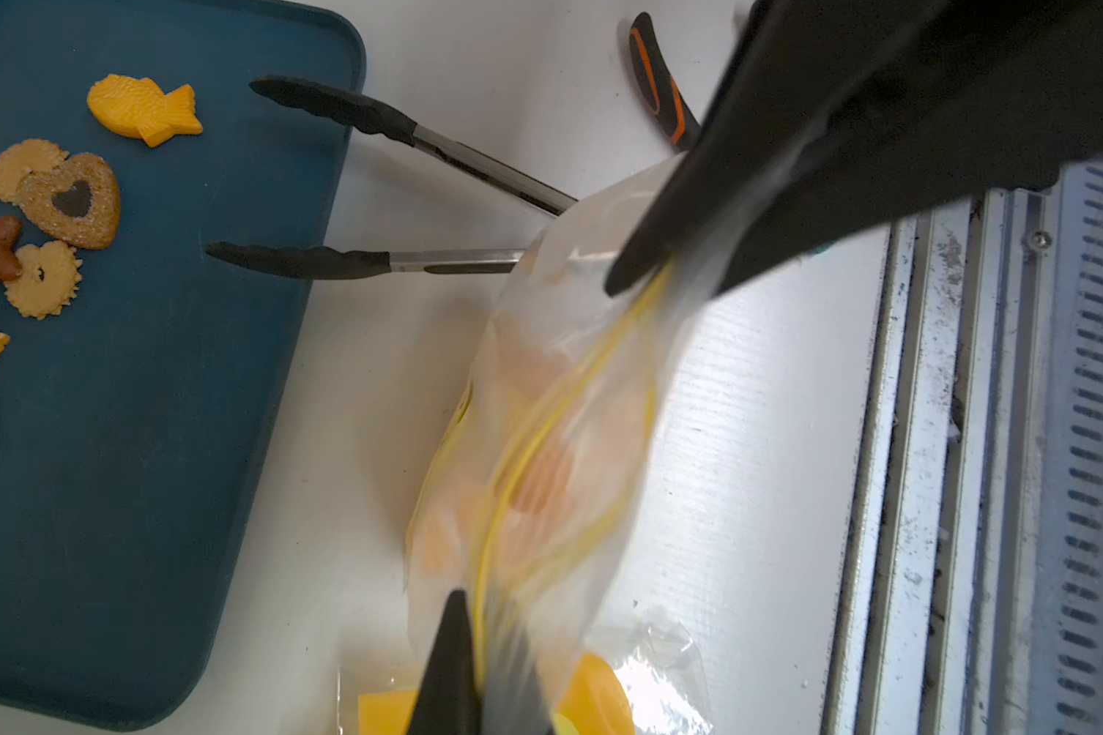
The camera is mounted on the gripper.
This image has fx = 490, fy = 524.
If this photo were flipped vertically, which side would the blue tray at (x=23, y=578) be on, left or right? left
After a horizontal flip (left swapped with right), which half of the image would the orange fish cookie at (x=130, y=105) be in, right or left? right
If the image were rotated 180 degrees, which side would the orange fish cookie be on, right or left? right
